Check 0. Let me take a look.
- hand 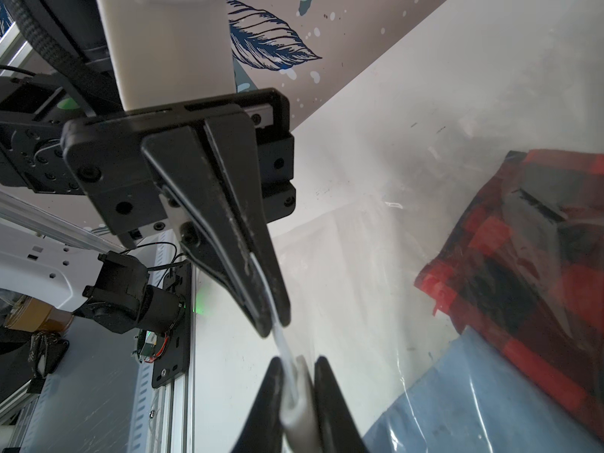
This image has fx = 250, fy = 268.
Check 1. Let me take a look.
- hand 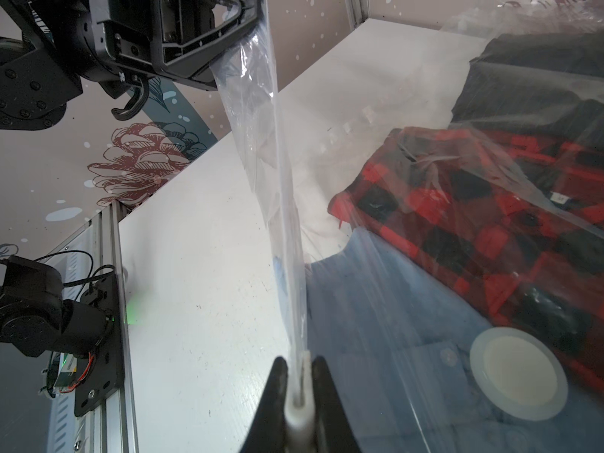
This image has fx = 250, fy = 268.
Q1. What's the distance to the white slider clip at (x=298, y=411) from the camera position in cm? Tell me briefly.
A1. About 6.9 centimeters.

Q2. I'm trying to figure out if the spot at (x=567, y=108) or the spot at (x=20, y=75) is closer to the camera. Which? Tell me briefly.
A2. The spot at (x=20, y=75), it seems.

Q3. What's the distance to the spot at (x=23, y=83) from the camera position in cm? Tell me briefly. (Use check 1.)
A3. Somewhere near 17.4 centimeters.

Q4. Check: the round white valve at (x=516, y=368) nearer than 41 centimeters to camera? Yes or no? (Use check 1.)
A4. Yes.

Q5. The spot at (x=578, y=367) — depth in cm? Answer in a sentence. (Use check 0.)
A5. That's 15.8 centimeters.

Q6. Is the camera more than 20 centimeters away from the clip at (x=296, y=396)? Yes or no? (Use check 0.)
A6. No.

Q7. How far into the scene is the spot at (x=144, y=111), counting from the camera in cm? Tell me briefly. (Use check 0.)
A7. Roughly 10.7 centimeters from the viewpoint.

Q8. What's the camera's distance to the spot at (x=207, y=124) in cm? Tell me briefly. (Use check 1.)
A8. About 59.7 centimeters from the camera.

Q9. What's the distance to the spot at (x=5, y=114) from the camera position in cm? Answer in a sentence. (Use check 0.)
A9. That's 15.6 centimeters.

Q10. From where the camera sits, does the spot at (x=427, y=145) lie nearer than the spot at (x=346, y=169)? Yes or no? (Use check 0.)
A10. Yes.

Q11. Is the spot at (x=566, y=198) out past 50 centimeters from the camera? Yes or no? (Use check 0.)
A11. No.

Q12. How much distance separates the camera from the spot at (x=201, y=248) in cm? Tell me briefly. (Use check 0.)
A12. Looks like 11.7 centimeters.

